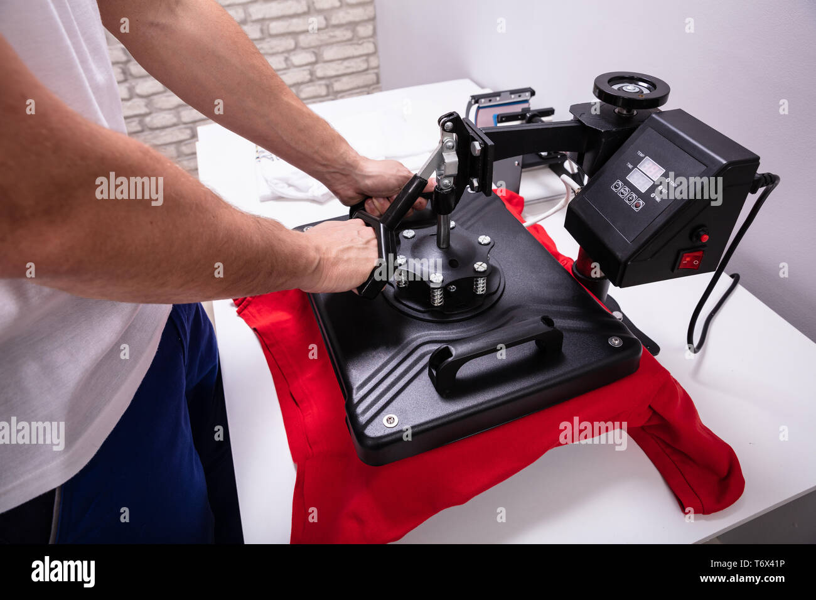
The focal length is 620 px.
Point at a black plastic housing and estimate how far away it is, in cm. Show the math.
Position in the image: (481, 381)
Endpoints: (343, 388), (603, 308)
Span in pixels = √((603 − 343)² + (388 − 308)²) = 272 px
Actual span ≈ 29.1 cm
Depth = focal length × actual span / span in pixels = 620 × 29.1 / 272 = 66.3 cm
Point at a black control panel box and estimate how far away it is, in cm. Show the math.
Position in the image: (663, 201)
Endpoints: (594, 260), (734, 142)
Span in pixels = √((734 − 594)² + (260 − 142)²) = 183 px
Actual span ≈ 18.9 cm
Depth = focal length × actual span / span in pixels = 620 × 18.9 / 183 = 64.0 cm
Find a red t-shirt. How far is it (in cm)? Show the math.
Position in the image: (467, 459)
Endpoints: (284, 423), (733, 451)
Span in pixels = √((733 − 284)² + (451 − 423)²) = 450 px
Actual span ≈ 48.6 cm
Depth = focal length × actual span / span in pixels = 620 × 48.6 / 450 = 67.0 cm
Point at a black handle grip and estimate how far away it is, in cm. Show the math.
Position in the image: (488, 346)
Endpoints: (427, 371), (555, 326)
Span in pixels = √((555 − 427)² + (371 − 326)²) = 136 px
Actual span ≈ 13.7 cm
Depth = focal length × actual span / span in pixels = 620 × 13.7 / 136 = 62.5 cm
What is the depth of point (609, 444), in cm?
73.8
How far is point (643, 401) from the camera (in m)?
0.691
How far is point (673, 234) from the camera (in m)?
0.635
